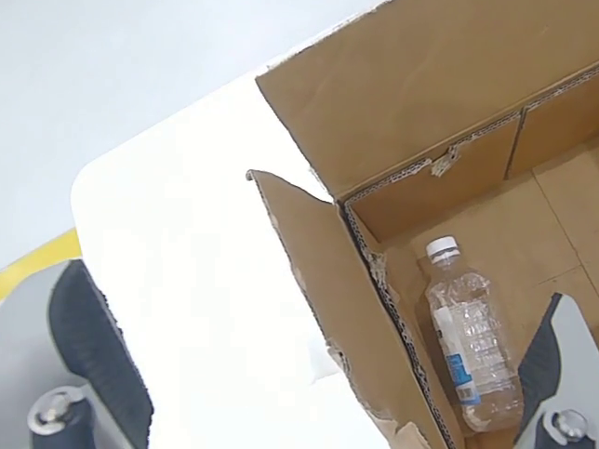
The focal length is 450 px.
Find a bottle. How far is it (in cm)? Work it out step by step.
Position in the image: (465, 318)
Endpoints: (442, 238), (499, 428)
Span in the image = √((499 - 442)² + (428 - 238)²) = 198 px
True span ≈ 18.2 cm
Depth = focal length × true span / span in the image = 450 × 18.2 / 198 = 41.4 cm
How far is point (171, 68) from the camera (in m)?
1.36
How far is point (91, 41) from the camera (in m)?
1.47
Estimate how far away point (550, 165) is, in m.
0.46
